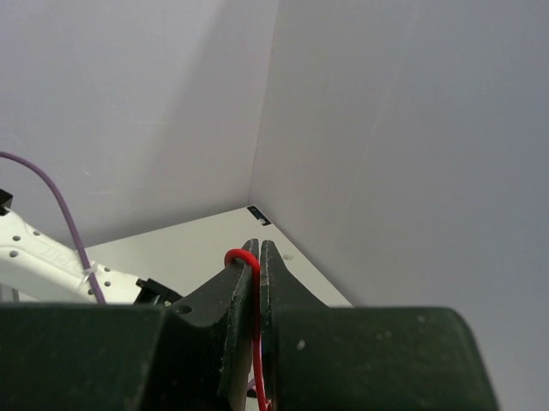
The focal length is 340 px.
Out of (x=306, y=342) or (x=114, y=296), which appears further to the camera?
(x=114, y=296)

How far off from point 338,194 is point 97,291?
0.635 meters

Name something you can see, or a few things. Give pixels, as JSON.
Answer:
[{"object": "cable", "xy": [241, 255]}]

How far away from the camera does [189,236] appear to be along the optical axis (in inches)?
39.69

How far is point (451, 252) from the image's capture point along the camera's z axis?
0.657 metres

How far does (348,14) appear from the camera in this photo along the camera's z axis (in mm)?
711

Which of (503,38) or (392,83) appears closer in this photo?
(503,38)

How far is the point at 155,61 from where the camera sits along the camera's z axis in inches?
30.14

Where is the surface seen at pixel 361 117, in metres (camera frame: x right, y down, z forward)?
(0.196, -0.210, 0.756)

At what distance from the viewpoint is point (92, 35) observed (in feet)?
2.190

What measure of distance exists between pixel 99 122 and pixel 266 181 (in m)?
0.517

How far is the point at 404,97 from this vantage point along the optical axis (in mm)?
662

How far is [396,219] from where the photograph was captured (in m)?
0.744

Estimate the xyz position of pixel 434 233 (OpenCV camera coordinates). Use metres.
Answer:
(0.324, 0.046, 0.679)

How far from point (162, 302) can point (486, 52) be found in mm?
611

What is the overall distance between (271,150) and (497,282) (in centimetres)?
68.4

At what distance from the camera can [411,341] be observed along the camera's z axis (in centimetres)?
3.3
